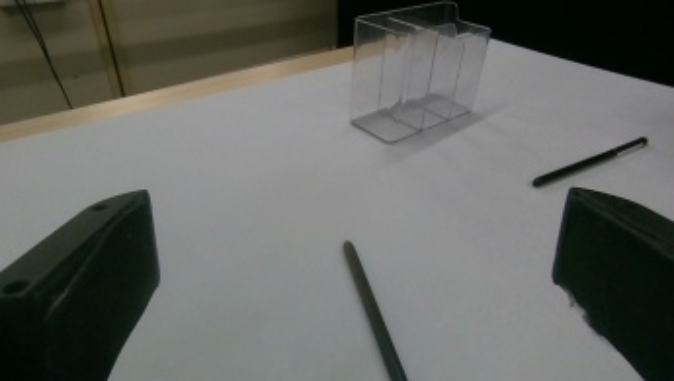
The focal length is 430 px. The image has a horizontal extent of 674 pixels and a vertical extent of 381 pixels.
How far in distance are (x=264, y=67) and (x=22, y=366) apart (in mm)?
577

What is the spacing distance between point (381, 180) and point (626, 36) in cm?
83.7

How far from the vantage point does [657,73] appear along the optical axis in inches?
34.23

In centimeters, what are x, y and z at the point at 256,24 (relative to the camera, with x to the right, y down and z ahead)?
(-30.8, -63.6, 158.8)

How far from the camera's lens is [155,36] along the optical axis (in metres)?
1.379

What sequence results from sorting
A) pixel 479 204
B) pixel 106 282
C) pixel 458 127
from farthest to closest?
pixel 458 127, pixel 479 204, pixel 106 282

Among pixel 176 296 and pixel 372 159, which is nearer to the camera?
pixel 176 296

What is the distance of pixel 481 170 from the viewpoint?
358 millimetres

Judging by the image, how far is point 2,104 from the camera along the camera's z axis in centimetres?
118.1

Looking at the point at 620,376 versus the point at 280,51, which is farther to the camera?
the point at 280,51

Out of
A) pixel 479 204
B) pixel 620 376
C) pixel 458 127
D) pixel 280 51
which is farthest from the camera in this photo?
pixel 280 51

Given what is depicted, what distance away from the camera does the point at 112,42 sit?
1303mm

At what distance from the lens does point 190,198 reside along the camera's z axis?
1.013 feet

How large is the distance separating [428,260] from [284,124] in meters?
0.209

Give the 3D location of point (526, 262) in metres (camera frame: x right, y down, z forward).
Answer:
(0.118, 0.045, 0.273)

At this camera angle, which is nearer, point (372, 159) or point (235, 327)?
point (235, 327)

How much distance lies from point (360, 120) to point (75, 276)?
13.99 inches

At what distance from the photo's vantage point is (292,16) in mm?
1666

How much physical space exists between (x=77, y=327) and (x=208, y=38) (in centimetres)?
160.1

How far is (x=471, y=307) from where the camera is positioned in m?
0.241

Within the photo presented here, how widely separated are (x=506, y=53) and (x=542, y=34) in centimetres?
51.4

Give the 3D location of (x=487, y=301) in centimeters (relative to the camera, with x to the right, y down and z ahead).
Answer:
(8.4, 6.3, 24.5)

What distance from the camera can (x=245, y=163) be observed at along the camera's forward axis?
0.352 meters
